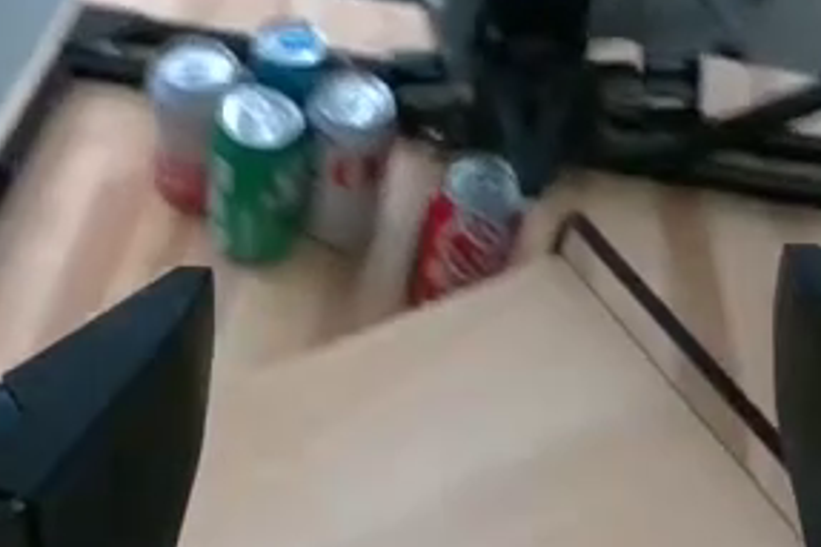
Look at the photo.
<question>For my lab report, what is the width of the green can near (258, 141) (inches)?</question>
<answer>2.6in.</answer>
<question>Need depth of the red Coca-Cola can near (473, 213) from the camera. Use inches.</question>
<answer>22.3in.</answer>
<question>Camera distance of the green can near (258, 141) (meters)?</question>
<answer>0.585m.</answer>
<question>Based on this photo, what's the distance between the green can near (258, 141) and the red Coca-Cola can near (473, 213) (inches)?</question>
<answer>5.5in.</answer>
